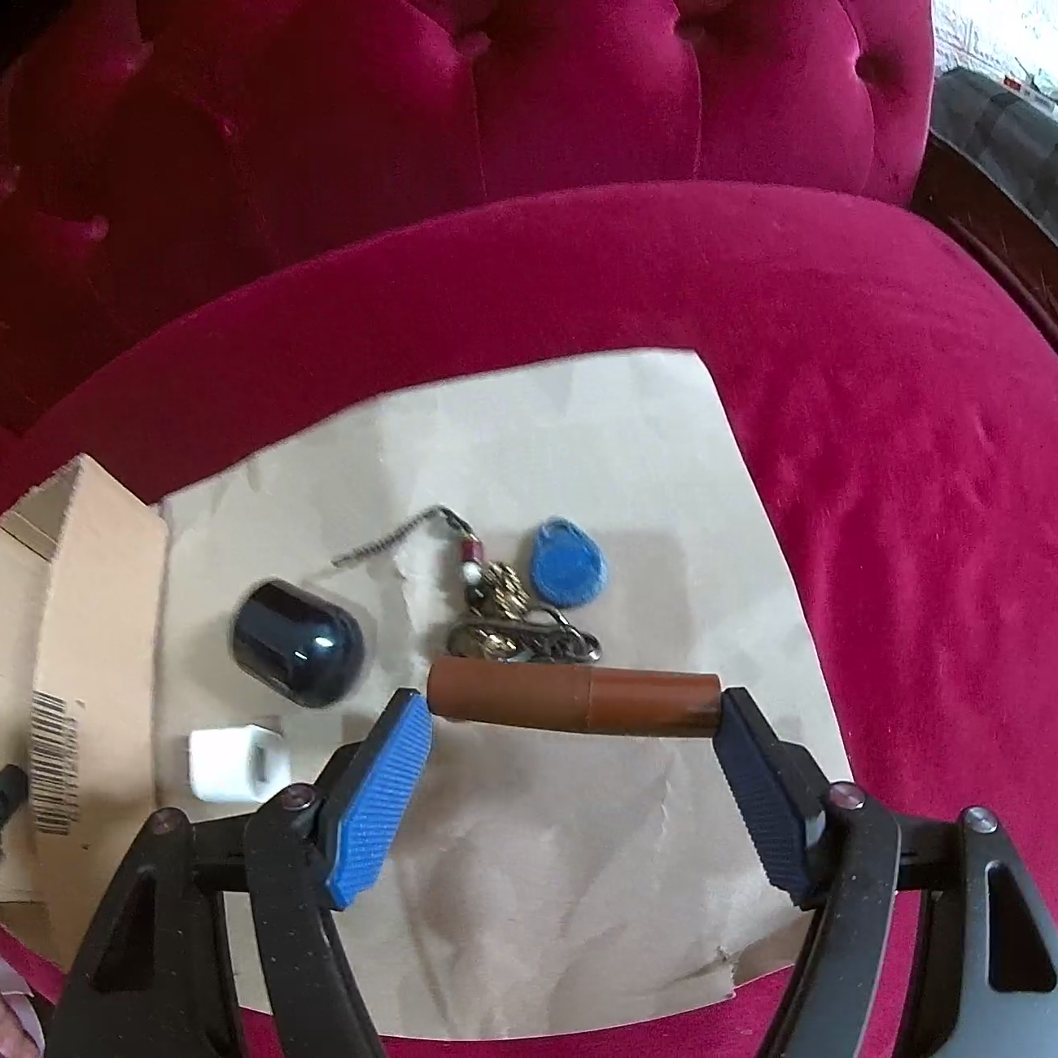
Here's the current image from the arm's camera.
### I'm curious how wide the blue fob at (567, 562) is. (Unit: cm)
Approximately 2.7 centimeters.

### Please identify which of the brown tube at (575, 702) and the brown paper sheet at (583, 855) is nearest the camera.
The brown tube.

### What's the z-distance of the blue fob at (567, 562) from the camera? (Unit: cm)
Approximately 17.4 centimeters.

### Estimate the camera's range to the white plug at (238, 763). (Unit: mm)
Approximately 130 millimeters.

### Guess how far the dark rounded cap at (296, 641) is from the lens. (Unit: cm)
Approximately 13.8 centimeters.

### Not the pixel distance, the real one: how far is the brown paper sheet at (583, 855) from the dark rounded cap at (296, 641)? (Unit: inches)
Approximately 4.4 inches.

